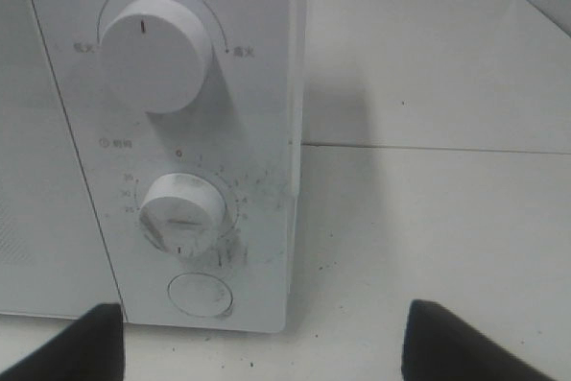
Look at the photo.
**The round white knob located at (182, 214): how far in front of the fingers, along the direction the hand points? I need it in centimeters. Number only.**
9.3

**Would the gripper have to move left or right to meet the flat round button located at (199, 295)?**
left

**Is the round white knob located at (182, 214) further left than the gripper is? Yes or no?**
Yes

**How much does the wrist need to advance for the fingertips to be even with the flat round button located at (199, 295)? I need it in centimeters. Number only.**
12.9

